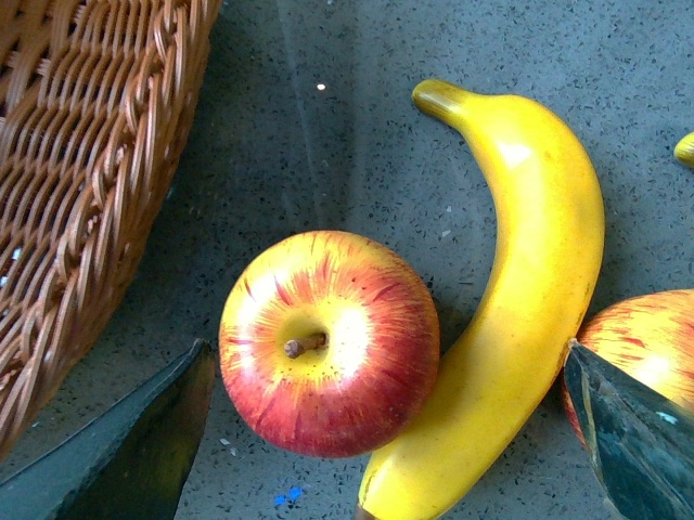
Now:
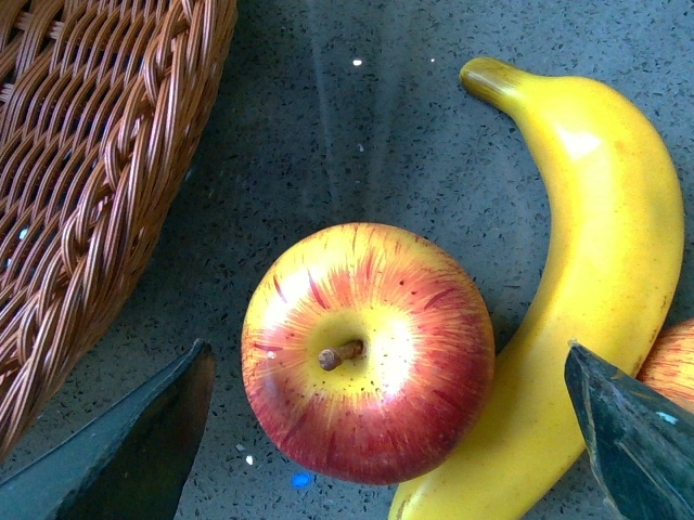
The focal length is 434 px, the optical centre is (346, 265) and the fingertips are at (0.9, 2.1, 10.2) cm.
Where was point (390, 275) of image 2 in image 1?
[344, 274]
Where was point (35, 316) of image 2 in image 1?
[36, 321]
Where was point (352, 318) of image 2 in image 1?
[312, 312]
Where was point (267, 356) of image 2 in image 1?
[240, 349]
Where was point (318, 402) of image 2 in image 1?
[285, 386]
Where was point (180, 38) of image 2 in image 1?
[156, 77]
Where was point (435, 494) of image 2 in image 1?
[396, 468]
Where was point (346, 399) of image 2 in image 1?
[309, 382]
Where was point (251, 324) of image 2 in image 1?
[226, 322]
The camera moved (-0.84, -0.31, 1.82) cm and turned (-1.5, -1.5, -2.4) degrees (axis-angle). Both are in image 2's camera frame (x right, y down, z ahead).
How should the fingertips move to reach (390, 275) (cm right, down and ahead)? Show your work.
In image 1: (344, 274)
Lens distortion: small
Without the rotation = (344, 274) rotated by (1.5, 1.5, 2.4) degrees = (355, 263)
Parallax in x = 355 - 390 = -35 px
Pixels from centre = 355 - 346 = 9 px
Depth = (focal length * move right - pixels from centre * move ahead) / parallax = (434 * (-0.84) - 9 * 1.82) / (-35) = (-364.56 - 16.38) / (-35) = -380.94 / (-35) = 10.9 cm
Right of the camera = (x - centre x) * depth / focal length = (390 - 346) * 10.9 / 434 = 1.1 cm
Down from the camera = (y - centre y) * depth / focal length = (275 - 265) * 10.9 / 434 = 0.3 cm
Offset = (right, down, depth) - fingertips = (1.1, 0.3, 10.9) - (0.9, 2.1, 10.2) = (0.2, -1.8, 0.7) cm
Would closing now pinch that exact spot? no
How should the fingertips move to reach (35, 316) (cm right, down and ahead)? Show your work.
In image 1: (36, 321)
Lens distortion: small
Without the rotation = (36, 321) rotated by (1.5, 1.5, 2.4) degrees = (52, 296)
Parallax in y = 296 - 316 = -20 px
Pixels from centre = 296 - 265 = 31 px
Depth = (focal length * move down - pixels from centre * move ahead) / parallax = (434 * (-0.31) - 31 * 1.82) / (-20) = (-134.54 - 56.42) / (-20) = -190.96 / (-20) = 9.5 cm
Right of the camera = (x - centre x) * depth / focal length = (35 - 346) * 9.5 / 434 = -6.8 cm
Down from the camera = (y - centre y) * depth / focal length = (316 - 265) * 9.5 / 434 = 1.1 cm
Offset = (right, down, depth) - fingertips = (-6.8, 1.1, 9.5) - (0.9, 2.1, 10.2) = (-7.7, -1.0, -0.7) cm
Would closing now pinch that exact spot? no
